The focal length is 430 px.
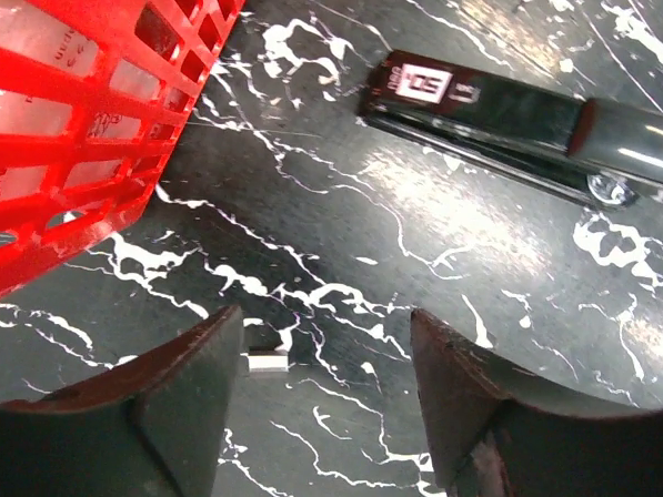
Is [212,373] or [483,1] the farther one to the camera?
[483,1]

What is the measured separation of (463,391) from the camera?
0.265ft

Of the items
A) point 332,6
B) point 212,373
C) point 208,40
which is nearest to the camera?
point 212,373

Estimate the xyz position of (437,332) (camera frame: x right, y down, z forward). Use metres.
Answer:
(0.026, 0.021, 0.109)

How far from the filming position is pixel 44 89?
0.090m

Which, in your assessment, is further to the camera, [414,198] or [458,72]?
[414,198]

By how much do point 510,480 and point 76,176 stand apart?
0.450 ft

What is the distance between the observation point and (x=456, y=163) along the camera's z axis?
225 millimetres

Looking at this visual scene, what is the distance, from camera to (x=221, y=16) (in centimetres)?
17.0

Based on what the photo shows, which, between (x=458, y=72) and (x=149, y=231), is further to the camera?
(x=149, y=231)

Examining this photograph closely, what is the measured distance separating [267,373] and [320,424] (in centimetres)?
4.2

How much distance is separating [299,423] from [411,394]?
0.064 meters

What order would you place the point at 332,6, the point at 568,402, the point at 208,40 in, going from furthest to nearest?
the point at 332,6 > the point at 208,40 > the point at 568,402

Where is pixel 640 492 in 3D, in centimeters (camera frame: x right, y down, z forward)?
(2.9, 2.3, 4.1)

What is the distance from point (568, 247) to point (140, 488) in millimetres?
234

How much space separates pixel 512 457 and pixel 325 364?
0.181 m

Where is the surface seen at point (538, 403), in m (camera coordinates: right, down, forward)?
(0.030, 0.022, 0.062)

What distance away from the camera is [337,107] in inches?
8.56

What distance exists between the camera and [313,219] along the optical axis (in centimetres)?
22.4

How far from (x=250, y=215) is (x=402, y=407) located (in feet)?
0.443

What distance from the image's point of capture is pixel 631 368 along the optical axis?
0.247m

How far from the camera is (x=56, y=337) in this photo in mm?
224

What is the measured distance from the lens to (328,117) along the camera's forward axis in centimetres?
21.8
